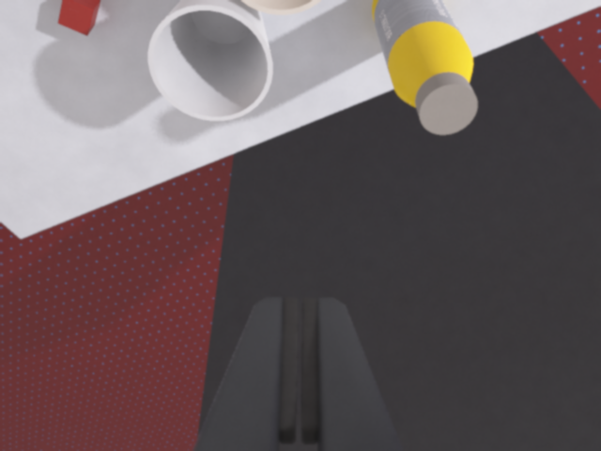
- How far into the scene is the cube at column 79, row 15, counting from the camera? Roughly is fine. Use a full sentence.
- The z-distance from the camera to the cube at column 79, row 15 is 36 centimetres.
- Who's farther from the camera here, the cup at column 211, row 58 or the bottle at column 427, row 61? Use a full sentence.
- Measured from the camera, the farther of the cup at column 211, row 58 and the bottle at column 427, row 61 is the cup.
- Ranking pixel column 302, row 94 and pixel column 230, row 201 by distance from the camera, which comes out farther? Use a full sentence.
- Comparing pixel column 302, row 94 with pixel column 230, row 201, the object at greater depth is pixel column 230, row 201.
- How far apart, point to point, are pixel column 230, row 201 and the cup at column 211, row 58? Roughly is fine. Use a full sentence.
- Between pixel column 230, row 201 and the cup at column 211, row 58, the distance is 71 centimetres.
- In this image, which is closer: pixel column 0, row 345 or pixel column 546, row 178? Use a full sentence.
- Measured from the camera, the closer of pixel column 0, row 345 and pixel column 546, row 178 is pixel column 546, row 178.
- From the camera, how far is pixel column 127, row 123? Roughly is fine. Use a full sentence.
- The camera depth at pixel column 127, row 123 is 44 centimetres.
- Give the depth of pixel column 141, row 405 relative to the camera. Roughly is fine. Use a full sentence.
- The distance between the lens and pixel column 141, row 405 is 245 centimetres.
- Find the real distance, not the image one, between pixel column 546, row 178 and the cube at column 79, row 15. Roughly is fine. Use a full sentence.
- The distance from pixel column 546, row 178 to the cube at column 79, row 15 is 66 centimetres.
